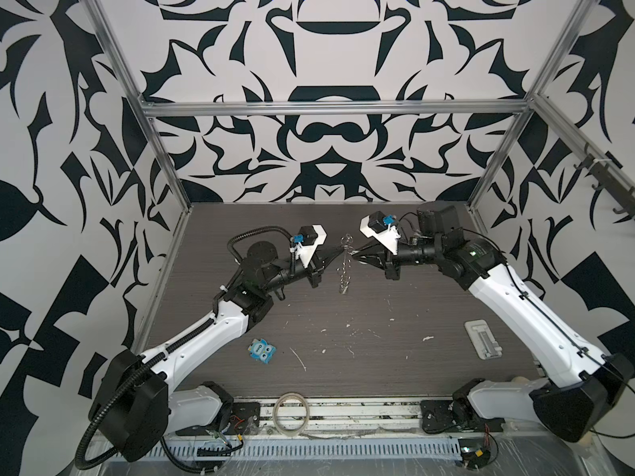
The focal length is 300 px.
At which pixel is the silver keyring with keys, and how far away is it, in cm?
(360, 295), 97.3 cm
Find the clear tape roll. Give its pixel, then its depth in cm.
(279, 428), 73.2 cm
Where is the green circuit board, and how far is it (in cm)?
(475, 453), 71.7 cm
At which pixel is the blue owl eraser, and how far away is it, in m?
(260, 349), 0.850 m
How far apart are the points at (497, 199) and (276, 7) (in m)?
0.96
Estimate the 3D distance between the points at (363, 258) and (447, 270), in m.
0.19
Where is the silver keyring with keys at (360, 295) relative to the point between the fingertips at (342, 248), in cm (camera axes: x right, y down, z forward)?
8.1, 16.3, 27.6
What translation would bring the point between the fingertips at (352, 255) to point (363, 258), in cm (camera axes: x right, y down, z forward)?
2.3, 0.6, -0.9
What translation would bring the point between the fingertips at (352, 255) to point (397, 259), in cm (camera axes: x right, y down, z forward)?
8.1, 0.2, -7.0
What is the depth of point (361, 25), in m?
0.79
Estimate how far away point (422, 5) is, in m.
0.76
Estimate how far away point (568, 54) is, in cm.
81.3
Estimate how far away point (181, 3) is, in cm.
75.1
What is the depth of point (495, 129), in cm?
102.5
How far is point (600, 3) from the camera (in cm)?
72.7
